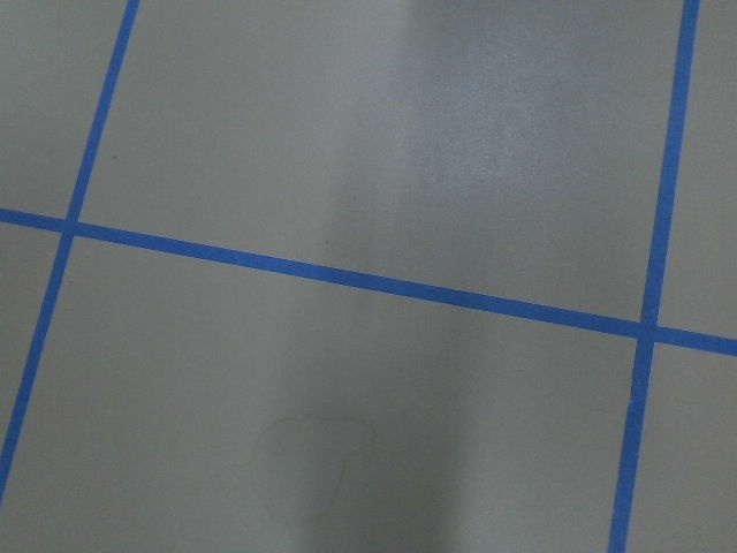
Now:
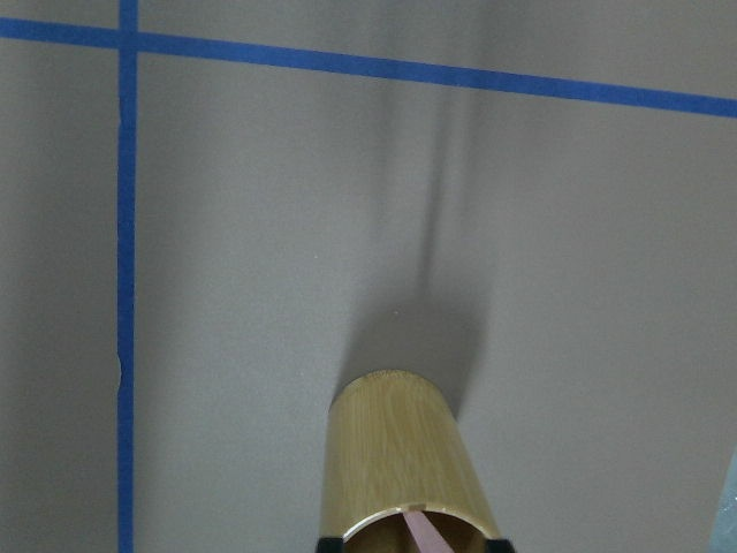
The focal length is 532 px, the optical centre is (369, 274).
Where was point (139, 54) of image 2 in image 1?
[656, 344]
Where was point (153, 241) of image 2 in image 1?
[649, 519]
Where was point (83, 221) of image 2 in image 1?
[581, 490]
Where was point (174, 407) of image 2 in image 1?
out of view
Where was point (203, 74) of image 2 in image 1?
[714, 366]
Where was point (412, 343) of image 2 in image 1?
out of view
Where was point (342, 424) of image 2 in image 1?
out of view
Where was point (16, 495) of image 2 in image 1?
out of view
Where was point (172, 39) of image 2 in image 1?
[688, 334]
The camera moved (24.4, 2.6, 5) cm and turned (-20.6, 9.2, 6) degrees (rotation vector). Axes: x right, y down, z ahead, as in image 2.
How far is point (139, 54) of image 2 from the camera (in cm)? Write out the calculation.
In image 1: (656, 344)
Lens distortion: small
With the camera's turn undone = (656, 344) rotated by (20.6, -9.2, -6) degrees = (555, 127)
Shift in x = 555 - 139 = 416 px
Pixels from centre = 555 - 369 = 186 px
Depth = (focal length × move right - pixels from centre × move ahead) / shift = (532 × 24.4 - 186 × 5) / 416 = (12980.8 - 930) / 416 = 12050.8 / 416 = 29.0 cm
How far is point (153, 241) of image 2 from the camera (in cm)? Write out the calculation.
In image 1: (649, 519)
Lens distortion: small
With the camera's turn undone = (649, 519) rotated by (20.6, -9.2, -6) degrees = (541, 283)
Shift in x = 541 - 153 = 388 px
Pixels from centre = 541 - 369 = 172 px
Depth = (focal length × move right - pixels from centre × move ahead) / shift = (532 × 24.4 - 172 × 5) / 388 = (12980.8 - 860) / 388 = 12120.8 / 388 = 31.2 cm
